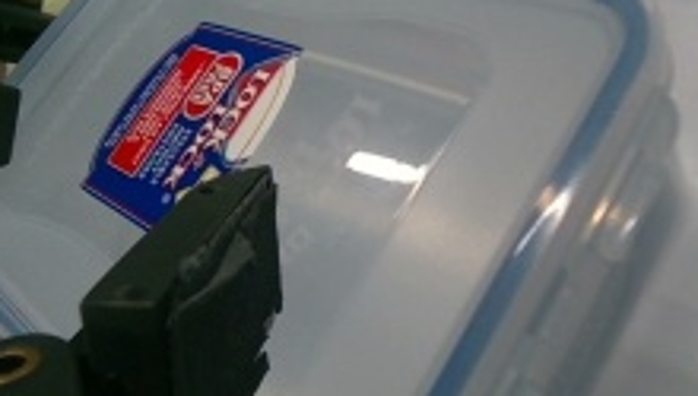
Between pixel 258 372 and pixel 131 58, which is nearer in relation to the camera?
pixel 258 372

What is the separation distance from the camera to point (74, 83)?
0.664 feet

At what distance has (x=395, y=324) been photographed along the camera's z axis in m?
0.111

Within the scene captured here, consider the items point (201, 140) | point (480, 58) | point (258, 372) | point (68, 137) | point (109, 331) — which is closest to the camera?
point (109, 331)

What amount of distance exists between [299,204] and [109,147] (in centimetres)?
6.6

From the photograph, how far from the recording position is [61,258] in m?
0.167

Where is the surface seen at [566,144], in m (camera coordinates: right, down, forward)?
(0.036, -0.009, 0.108)

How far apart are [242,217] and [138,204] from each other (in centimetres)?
7.9

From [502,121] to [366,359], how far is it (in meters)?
0.046

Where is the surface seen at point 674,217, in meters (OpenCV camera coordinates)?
(0.080, 0.005, 0.160)

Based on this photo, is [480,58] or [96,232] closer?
[480,58]

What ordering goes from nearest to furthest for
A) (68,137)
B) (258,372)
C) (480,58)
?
(258,372)
(480,58)
(68,137)

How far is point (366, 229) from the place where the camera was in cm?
12.3

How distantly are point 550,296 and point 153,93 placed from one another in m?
0.115

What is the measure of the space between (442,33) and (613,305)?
78 millimetres

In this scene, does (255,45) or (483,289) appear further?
(255,45)

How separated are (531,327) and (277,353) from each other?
0.145 feet

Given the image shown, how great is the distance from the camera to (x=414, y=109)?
13.0 cm

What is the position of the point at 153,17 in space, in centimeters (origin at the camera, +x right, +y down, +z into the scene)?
(-5.3, -5.0, 19.7)

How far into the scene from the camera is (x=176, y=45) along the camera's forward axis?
18.2 cm

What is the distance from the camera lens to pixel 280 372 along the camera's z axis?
0.392 feet

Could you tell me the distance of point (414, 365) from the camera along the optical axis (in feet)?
0.351

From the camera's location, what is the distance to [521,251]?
0.339 feet
